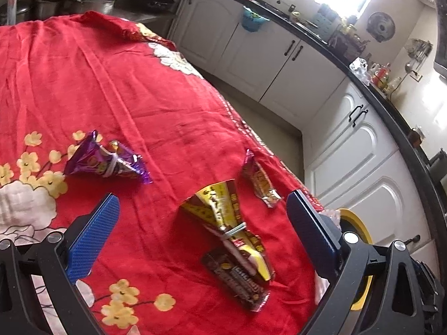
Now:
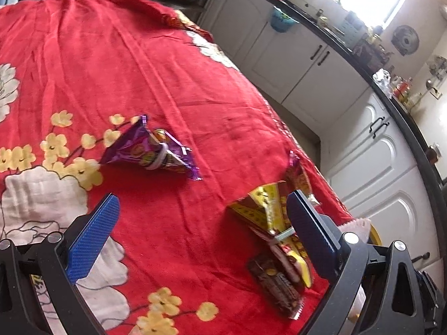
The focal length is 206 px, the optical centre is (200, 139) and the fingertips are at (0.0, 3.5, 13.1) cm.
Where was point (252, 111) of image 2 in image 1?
[207, 115]
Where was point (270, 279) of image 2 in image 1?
[225, 273]
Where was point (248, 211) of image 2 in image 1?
[199, 209]
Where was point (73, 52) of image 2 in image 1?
[41, 76]
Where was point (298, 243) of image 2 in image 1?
[253, 238]
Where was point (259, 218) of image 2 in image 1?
[211, 215]
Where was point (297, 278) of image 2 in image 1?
[253, 272]
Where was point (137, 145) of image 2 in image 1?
[90, 157]
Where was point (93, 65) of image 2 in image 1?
[59, 88]
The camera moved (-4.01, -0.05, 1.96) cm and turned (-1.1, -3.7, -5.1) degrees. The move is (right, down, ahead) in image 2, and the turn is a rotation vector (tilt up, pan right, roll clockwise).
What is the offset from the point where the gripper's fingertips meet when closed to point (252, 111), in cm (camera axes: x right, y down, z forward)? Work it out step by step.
In image 1: (207, 115)
Lens distortion: small
Without the rotation = (207, 115) rotated by (1.1, 3.7, 5.1) degrees = (223, 112)
Disparity in x = 223 - 252 = -29 px
Pixels from centre = 223 - 200 = 23 px
Depth = (focal length * move right - pixels from centre * move ahead) / disparity = (206 * (-4.01) - 23 * 1.96) / (-29) = (-826.06 - 45.08) / (-29) = -871.14 / (-29) = 30.0 cm
Right of the camera = (x - centre x) * depth / focal length = (252 - 200) * 30.0 / 206 = 7.6 cm
Down from the camera = (y - centre y) * depth / focal length = (111 - 139) * 30.0 / 206 = -4.1 cm
From the fingertips = (right, down, depth) - fingertips = (7.6, -4.1, 30.0) - (0.0, 3.5, 13.1) = (7.6, -7.6, 16.9) cm
If I closed now, would that point be between the fingertips? no
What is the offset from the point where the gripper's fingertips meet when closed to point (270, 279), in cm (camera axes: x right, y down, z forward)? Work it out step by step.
In image 1: (225, 273)
Lens distortion: too large to triangulate
Depth by eye ~ 14.8 cm
Right of the camera ~ 6.4 cm
Down from the camera ~ 12.8 cm
From the fingertips = (right, down, depth) - fingertips = (6.4, 12.8, 14.8) - (0.0, 3.5, 13.1) = (6.4, 9.3, 1.7) cm
If I closed now, would that point be between the fingertips? no
